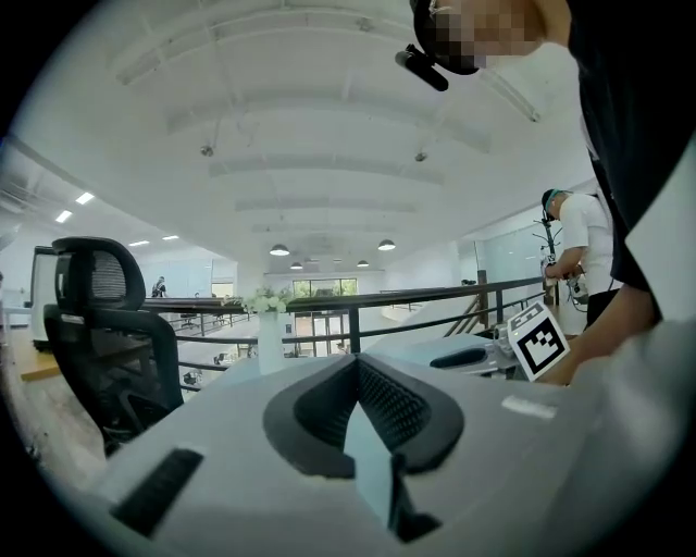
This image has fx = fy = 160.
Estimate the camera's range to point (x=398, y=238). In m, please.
6.02
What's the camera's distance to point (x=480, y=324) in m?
2.91
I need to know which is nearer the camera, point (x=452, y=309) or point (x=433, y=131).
point (x=433, y=131)
